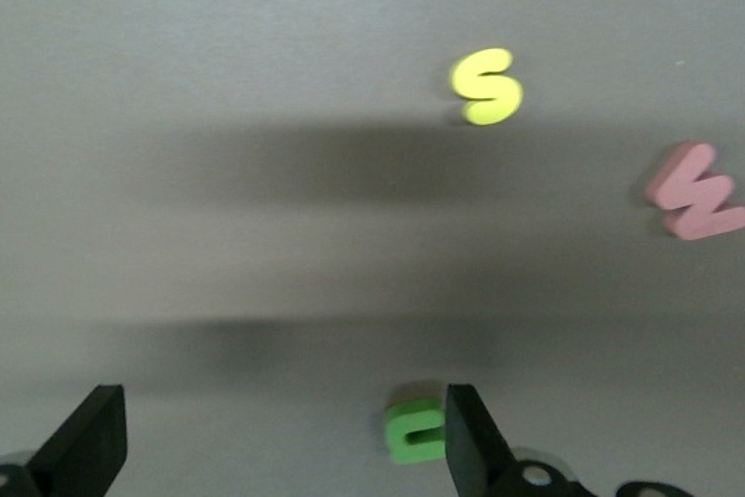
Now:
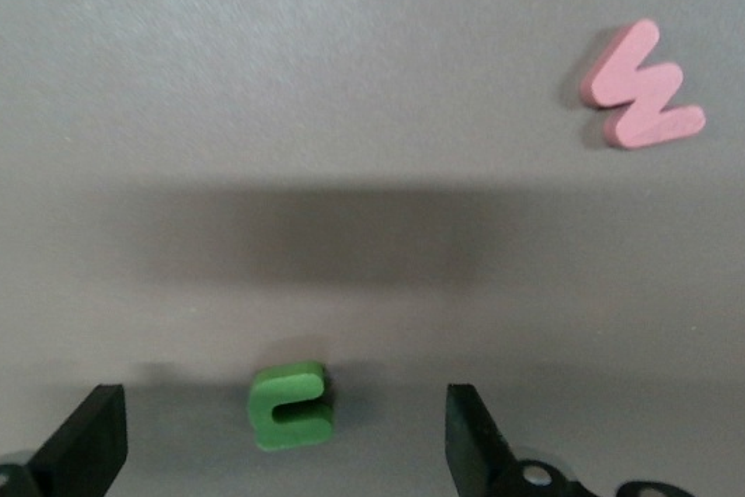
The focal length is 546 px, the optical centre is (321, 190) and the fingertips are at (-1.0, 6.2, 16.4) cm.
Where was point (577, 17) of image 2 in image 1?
[644, 138]
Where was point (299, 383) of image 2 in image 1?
[425, 417]
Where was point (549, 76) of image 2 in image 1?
[620, 183]
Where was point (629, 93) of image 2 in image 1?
[687, 200]
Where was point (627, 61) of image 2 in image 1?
[687, 174]
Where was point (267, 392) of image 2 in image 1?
[401, 423]
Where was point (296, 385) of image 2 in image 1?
[423, 418]
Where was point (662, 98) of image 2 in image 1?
[715, 202]
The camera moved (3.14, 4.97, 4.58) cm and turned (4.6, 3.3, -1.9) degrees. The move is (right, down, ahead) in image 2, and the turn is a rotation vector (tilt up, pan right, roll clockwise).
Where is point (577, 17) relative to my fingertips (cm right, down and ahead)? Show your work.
Match in image 1: (644, 138)
Lens distortion: small
Corrected for the turn = (644, 138) rotated by (-4.6, -3.3, 1.9) degrees = (603, 193)
Disparity in y = 193 − 17 = 176 px
Pixels from centre = 193 − 190 = 3 px
Depth = (focal length × move down − pixels from centre × move ahead) / disparity = (546 × 4.97 − 3 × 4.58) / 176 = (2713.62 − 13.74) / 176 = 2699.88 / 176 = 15.3 cm
Right of the camera = (x − centre x) × depth / focal length = (577 − 321) × 15.3 / 546 = 7.2 cm
Down from the camera = (y − centre y) × depth / focal length = (17 − 190) × 15.3 / 546 = -4.8 cm
From the fingertips = (right, down, depth) − fingertips = (7.2, -4.8, 15.3) − (-1.0, 6.2, 16.4) = (8.2, -11.0, -1.1) cm
Between the fingers? no
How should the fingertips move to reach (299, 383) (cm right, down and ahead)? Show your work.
Match in image 1: (425, 417)
Lens distortion: small
Corrected for the turn = (425, 417) rotated by (-4.6, -3.3, 1.9) degrees = (388, 471)
Disparity in x = 388 − 299 = 89 px
Pixels from centre = 388 − 321 = 67 px
Depth = (focal length × move right − pixels from centre × move ahead) / disparity = (546 × 3.14 − 67 × 4.58) / 89 = (1714.44 − 306.86) / 89 = 1407.58 / 89 = 15.8 cm
Right of the camera = (x − centre x) × depth / focal length = (299 − 321) × 15.8 / 546 = -0.6 cm
Down from the camera = (y − centre y) × depth / focal length = (383 − 190) × 15.8 / 546 = 5.6 cm
From the fingertips = (right, down, depth) − fingertips = (-0.6, 5.6, 15.8) − (-1.0, 6.2, 16.4) = (0.4, -0.6, -0.6) cm
Between the fingers? yes
